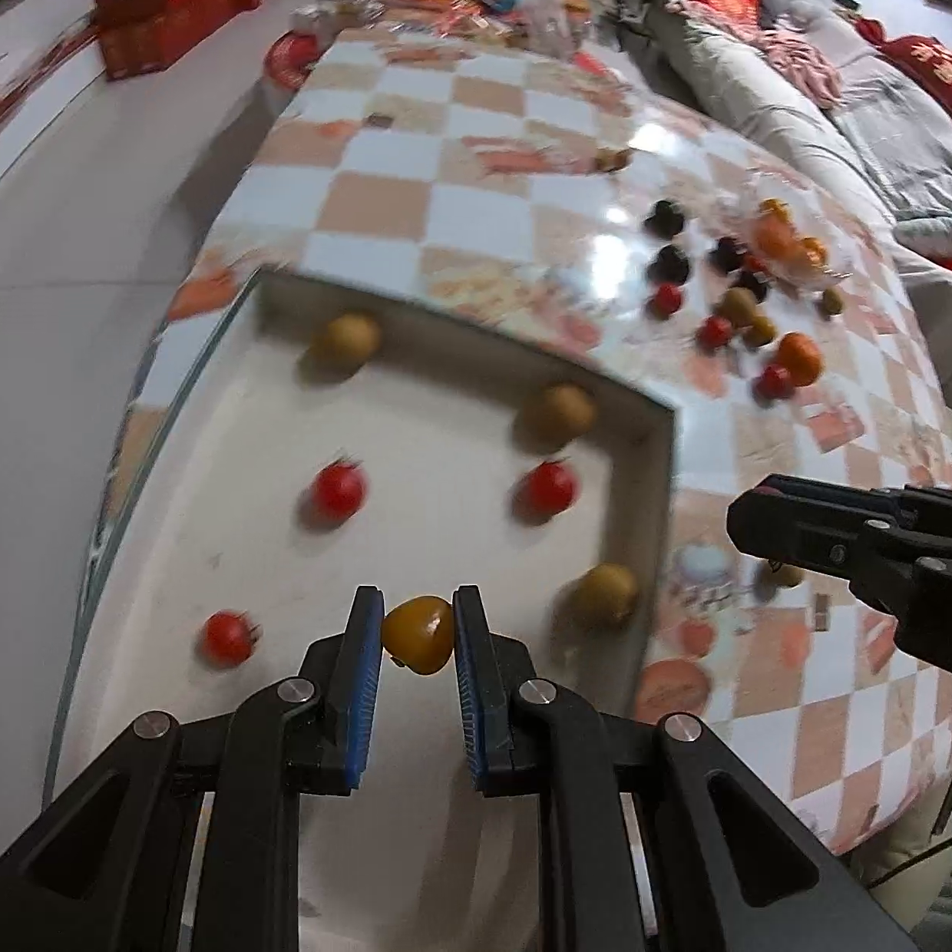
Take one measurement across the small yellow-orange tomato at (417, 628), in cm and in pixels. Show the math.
True size ≈ 2.1 cm
Edges: (417, 596), (417, 675)
Size in pixels = 675 - 596 = 79 px
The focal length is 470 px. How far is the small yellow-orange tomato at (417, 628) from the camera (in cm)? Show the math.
Depth = focal length · true size / size in pixels = 470 · 2.1 / 79 = 12.5 cm
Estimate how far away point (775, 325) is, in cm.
25.2
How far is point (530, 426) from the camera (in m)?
0.223
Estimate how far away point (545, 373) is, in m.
0.211
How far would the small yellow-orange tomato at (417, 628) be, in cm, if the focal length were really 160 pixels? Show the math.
Depth = focal length · true size / size in pixels = 160 · 2.1 / 79 = 4.3 cm
